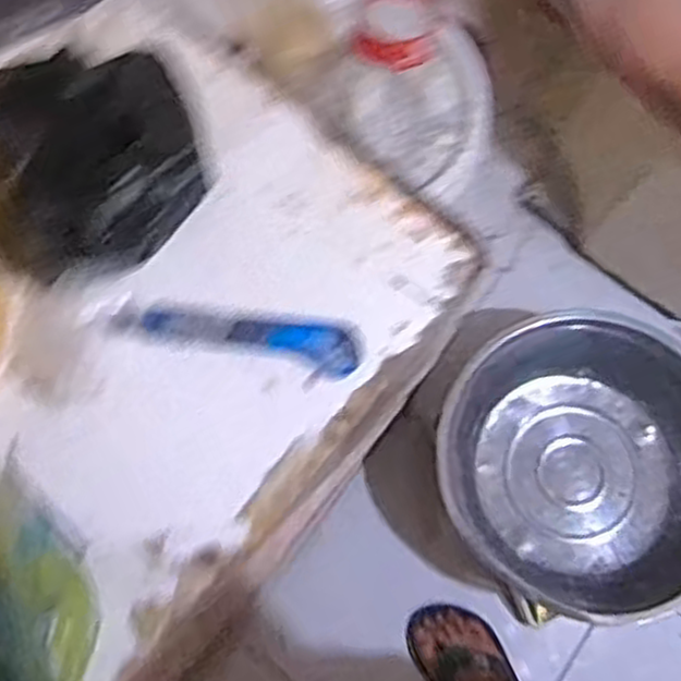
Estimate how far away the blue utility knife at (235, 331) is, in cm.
55.8
